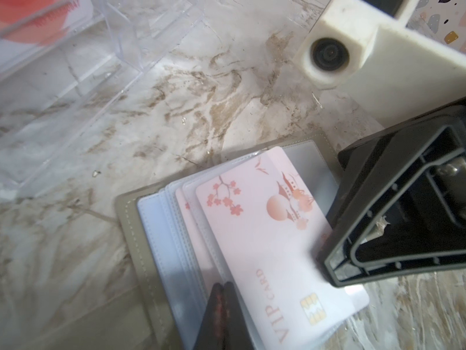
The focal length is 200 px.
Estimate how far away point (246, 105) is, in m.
0.163
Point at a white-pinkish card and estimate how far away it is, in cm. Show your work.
Pixel: (268, 222)
Opposite edges: (232, 274), (330, 229)
Size in pixels = sqrt((330 - 232)^2 + (274 - 229)^2) = 108 px
Actual size ≈ 5.3 cm
Depth = focal length * actual size / size in pixels = 200 * 5.3 / 108 = 9.8 cm
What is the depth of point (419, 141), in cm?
8.7
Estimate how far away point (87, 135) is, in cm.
11.1
